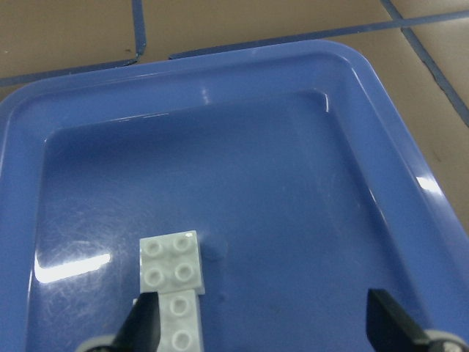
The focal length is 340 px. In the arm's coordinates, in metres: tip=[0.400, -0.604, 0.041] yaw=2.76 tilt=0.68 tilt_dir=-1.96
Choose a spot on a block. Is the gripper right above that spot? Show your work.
Block: at (170, 257)
Going straight down, the gripper lands at: (257, 314)
Gap right in the picture ≈ -0.048 m
Gap up in the picture ≈ 0.026 m
Picture right, in the arm's axes = (cos(yaw), sin(yaw)) = (cos(2.76), sin(2.76)) = (-0.928, 0.372)
Picture up, in the arm's axes = (-sin(yaw), cos(yaw)) = (-0.372, -0.928)
Move = gap right × picture right + gap up × picture up = -0.048 × (-0.928, 0.372) + 0.026 × (-0.372, -0.928) = (0.035, -0.042) m
Goal = tip + move = (0.400, -0.604) + (0.035, -0.042) = (0.435, -0.646) m
Distance to move = √(0.035² + (-0.042)²) = 0.055 m
Lined up (within 0.02 m)? 0.055 ≥ 0.02, so no
